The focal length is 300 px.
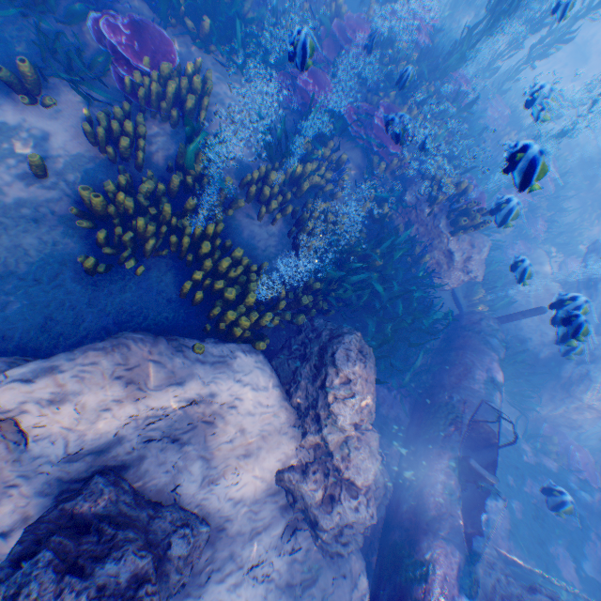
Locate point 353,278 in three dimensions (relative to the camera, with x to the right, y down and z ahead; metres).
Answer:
(1.05, -0.44, 5.97)

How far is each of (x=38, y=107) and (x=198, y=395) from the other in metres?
4.96

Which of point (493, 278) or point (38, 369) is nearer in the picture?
point (38, 369)

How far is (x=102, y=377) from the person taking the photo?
3.22 meters

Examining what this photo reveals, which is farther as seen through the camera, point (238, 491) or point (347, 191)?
point (347, 191)

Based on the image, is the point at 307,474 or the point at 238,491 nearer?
the point at 238,491

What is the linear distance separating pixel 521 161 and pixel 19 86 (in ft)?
22.1

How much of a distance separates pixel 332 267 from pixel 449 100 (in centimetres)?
716

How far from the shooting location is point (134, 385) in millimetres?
3455

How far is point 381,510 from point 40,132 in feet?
27.7

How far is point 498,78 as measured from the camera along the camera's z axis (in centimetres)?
1398

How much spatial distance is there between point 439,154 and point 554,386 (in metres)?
7.51

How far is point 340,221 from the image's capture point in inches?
253

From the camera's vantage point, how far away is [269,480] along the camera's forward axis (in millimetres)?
4062

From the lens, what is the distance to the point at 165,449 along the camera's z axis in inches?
142

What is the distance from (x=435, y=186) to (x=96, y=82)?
6983 mm

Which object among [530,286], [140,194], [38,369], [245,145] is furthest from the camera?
[530,286]

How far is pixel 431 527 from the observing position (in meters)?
4.04

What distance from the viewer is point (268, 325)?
5086 mm

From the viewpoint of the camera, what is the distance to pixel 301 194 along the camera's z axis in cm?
632

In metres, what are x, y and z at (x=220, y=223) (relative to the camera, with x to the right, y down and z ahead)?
(-1.26, -1.20, 4.70)

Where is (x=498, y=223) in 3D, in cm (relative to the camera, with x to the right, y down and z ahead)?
(398, -154, 605)

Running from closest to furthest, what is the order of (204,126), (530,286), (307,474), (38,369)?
1. (38,369)
2. (307,474)
3. (204,126)
4. (530,286)
